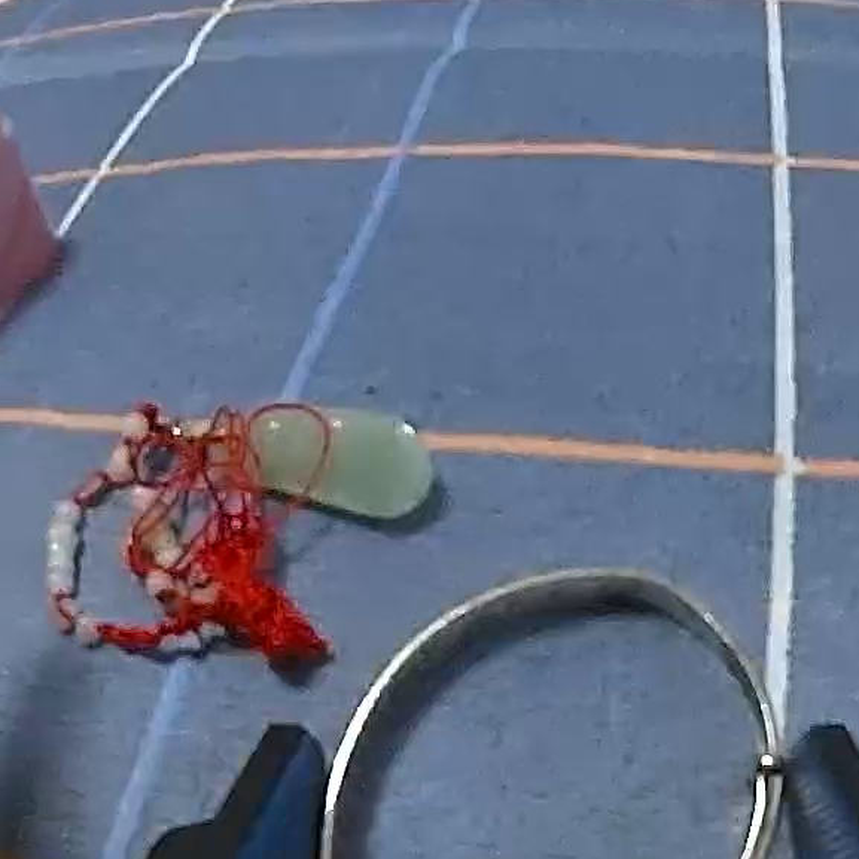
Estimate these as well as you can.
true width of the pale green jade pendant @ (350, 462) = 1.8 centimeters.
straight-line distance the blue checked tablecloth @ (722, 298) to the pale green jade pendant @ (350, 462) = 8.0 centimeters.
